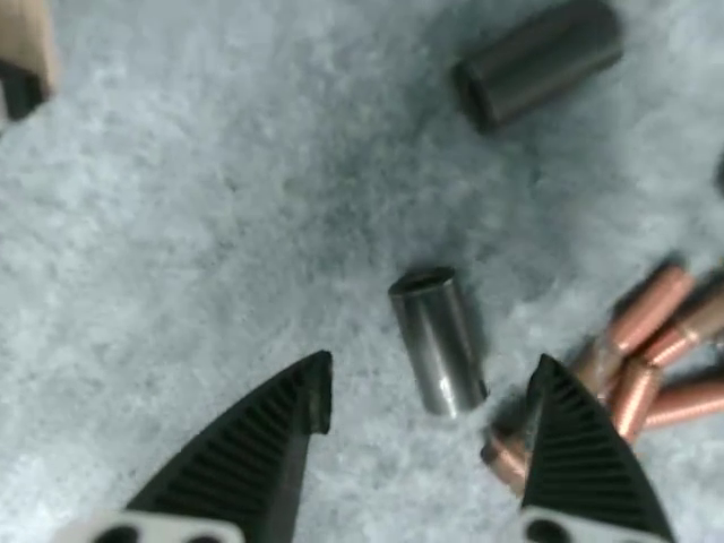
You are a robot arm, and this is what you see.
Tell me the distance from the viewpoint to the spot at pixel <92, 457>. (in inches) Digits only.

5.2

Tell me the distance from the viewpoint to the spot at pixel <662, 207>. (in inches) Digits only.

5.1

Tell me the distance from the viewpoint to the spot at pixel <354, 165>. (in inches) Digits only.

4.7

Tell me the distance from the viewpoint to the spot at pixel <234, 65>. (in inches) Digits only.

4.4

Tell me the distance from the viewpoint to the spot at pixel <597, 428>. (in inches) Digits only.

3.8

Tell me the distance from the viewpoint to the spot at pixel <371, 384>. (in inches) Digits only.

5.3

